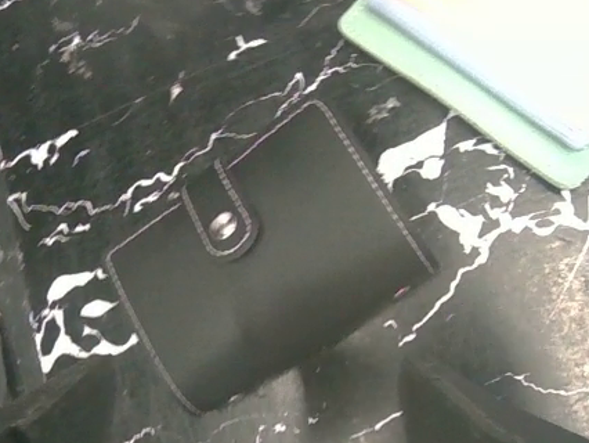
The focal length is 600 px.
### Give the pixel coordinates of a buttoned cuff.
Can't see any buttoned cuff.

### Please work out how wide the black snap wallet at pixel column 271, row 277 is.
Roughly 10.1 cm.

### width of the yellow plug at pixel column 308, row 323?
Not in this picture.

